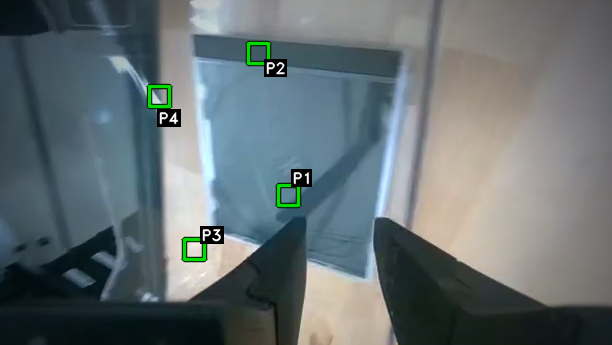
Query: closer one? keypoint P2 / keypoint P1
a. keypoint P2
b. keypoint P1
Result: a
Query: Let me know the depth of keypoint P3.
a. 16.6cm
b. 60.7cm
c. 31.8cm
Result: c
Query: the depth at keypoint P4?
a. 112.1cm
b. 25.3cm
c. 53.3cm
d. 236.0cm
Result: b
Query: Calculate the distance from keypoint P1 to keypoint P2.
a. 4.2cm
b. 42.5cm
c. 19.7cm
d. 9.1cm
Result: d
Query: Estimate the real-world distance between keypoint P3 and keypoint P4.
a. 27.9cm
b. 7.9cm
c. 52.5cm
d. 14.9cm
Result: d
